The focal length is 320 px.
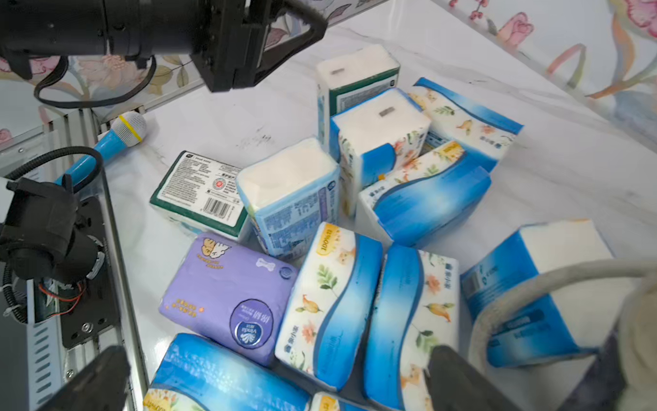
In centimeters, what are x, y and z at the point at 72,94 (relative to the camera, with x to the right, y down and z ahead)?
(-48.2, -19.5, 52.6)

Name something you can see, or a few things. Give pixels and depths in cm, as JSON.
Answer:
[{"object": "blue toy microphone", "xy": [115, 140], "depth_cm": 47.3}, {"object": "lilac pack", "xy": [229, 297], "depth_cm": 34.3}, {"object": "green-white barcode pack", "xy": [198, 190], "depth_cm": 40.3}]

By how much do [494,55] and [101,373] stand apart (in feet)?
2.269

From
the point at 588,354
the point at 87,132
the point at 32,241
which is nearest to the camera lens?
the point at 588,354

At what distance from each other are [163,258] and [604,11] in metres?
0.702

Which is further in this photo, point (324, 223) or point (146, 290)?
point (146, 290)

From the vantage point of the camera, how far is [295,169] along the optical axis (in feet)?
1.084

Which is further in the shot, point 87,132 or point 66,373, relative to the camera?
point 87,132

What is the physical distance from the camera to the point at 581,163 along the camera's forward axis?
50.2cm

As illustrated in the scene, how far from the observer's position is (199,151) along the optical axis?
504mm

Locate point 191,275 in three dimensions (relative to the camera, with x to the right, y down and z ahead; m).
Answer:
(-0.157, 0.073, 0.353)

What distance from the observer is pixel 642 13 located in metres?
0.484

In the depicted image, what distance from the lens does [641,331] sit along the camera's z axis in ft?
0.568

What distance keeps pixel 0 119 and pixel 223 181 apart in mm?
467

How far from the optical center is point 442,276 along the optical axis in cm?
33.0

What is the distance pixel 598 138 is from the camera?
0.522 meters

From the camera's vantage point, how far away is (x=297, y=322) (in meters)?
0.303

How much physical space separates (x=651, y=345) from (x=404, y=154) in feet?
0.779
